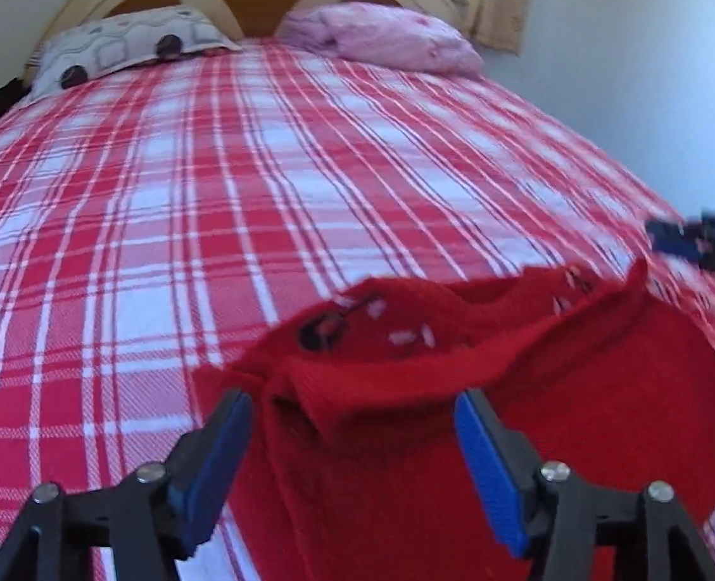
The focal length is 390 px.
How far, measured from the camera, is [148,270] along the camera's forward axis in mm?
258

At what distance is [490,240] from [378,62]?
0.811 metres

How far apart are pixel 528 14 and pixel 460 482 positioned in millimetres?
2028

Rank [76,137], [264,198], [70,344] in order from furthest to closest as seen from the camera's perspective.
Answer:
1. [76,137]
2. [264,198]
3. [70,344]

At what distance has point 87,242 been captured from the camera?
0.901ft

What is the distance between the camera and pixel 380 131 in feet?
1.788

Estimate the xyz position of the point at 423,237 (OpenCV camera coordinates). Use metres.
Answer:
(0.060, -0.049, 0.350)

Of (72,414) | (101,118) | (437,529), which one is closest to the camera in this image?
(437,529)

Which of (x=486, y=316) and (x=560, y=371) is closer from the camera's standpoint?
(x=560, y=371)

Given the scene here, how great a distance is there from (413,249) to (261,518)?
0.811 ft

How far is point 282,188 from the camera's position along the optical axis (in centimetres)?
37.6

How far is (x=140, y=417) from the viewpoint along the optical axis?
0.596 feet

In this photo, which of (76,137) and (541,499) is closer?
(541,499)

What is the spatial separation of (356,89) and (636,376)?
711mm

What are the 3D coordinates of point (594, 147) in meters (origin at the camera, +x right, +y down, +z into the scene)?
(0.605, -0.365, 0.805)

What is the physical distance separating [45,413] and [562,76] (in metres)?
2.293

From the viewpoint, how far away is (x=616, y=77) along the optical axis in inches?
52.04

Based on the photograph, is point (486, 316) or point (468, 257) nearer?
point (486, 316)

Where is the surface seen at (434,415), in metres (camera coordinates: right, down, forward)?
(0.035, 0.057, 0.169)

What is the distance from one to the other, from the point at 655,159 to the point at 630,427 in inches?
65.00

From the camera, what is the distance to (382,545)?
0.433ft

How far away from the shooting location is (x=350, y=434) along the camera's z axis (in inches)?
6.15

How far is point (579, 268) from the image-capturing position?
1.040 feet
